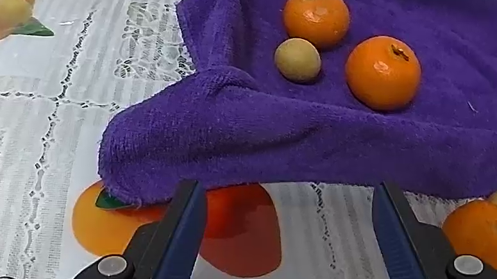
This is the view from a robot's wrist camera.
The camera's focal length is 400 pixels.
**Question:** How far should the jaws open to grab the small yellow-green fruit at <297, 58>, in m? Tell me briefly.
**Answer:** Probably around 0.027 m.

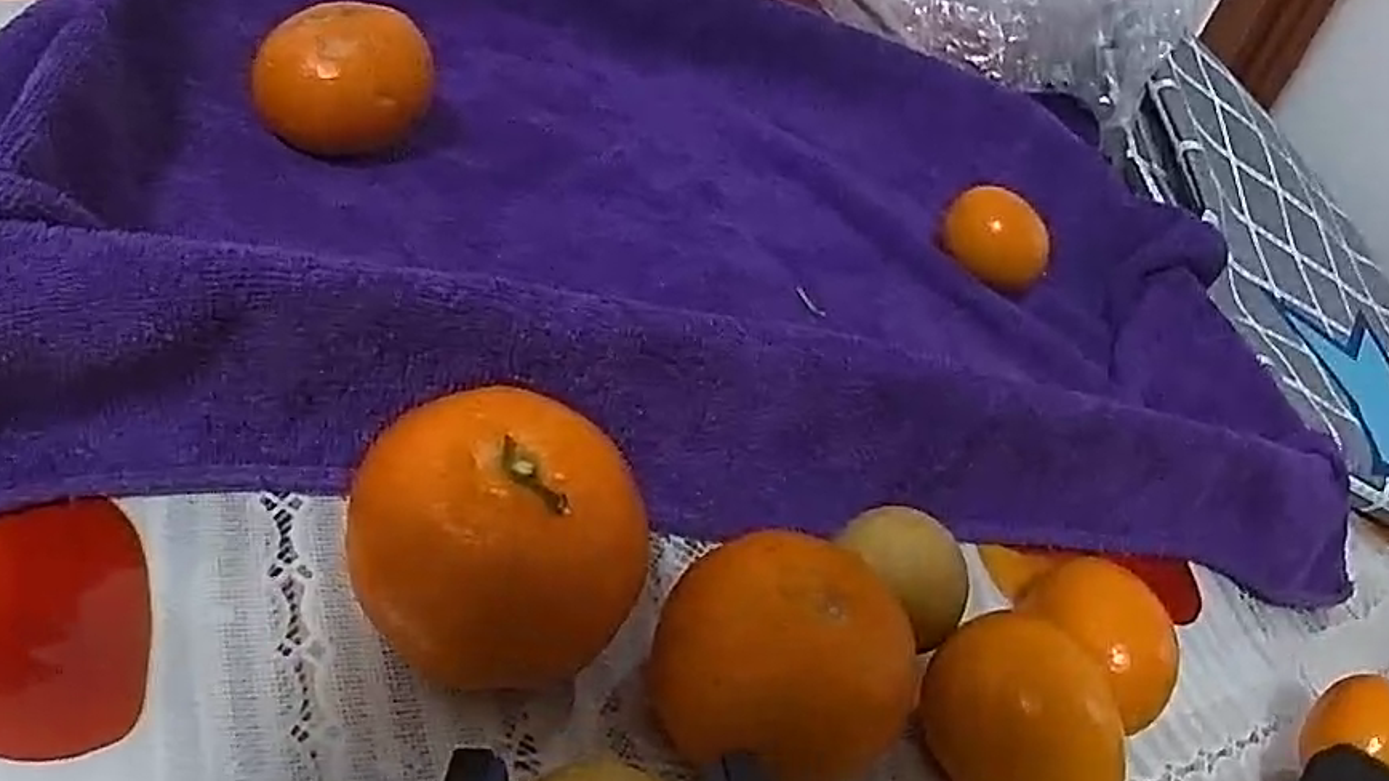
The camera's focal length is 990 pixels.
**Question:** How far should the jaws open to grab the tangerine at <500, 520>, in m? Tell me briefly.
**Answer:** Probably around 0.040 m.

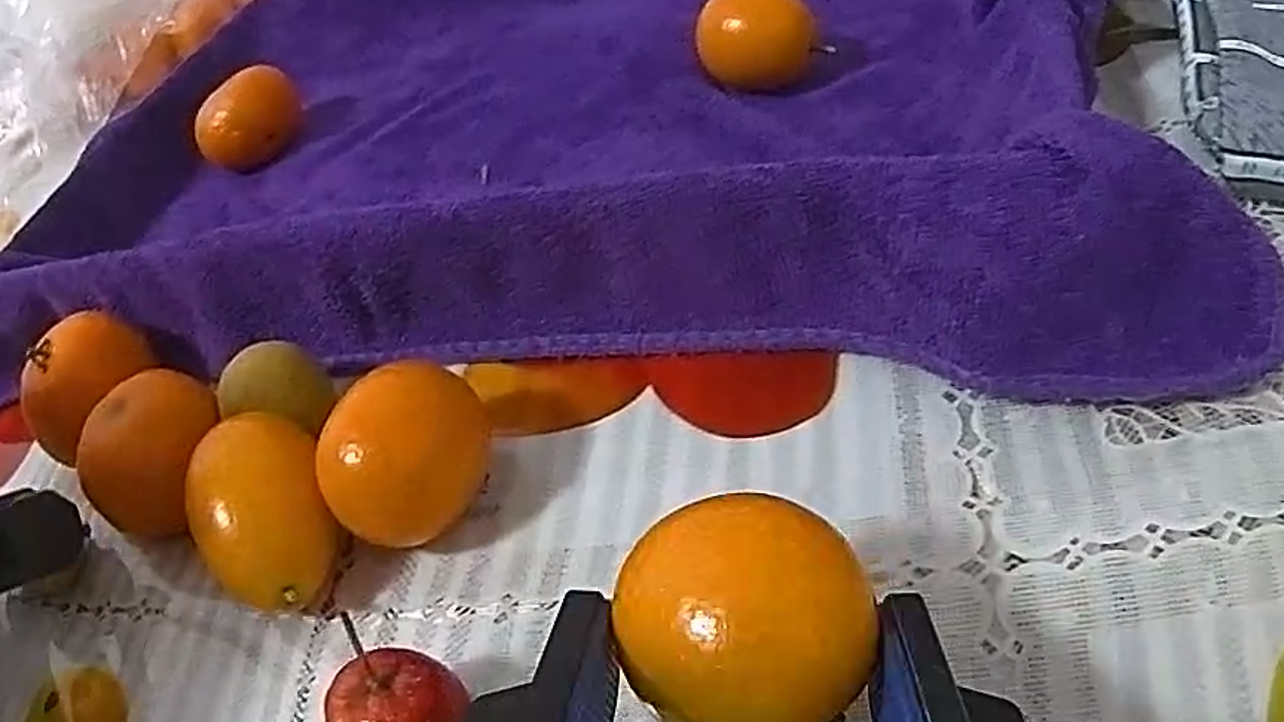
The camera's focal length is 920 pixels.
**Question:** How far should the jaws open to grab the large orange at <737, 605>, in m? Tell me briefly.
**Answer:** Probably around 0.032 m.

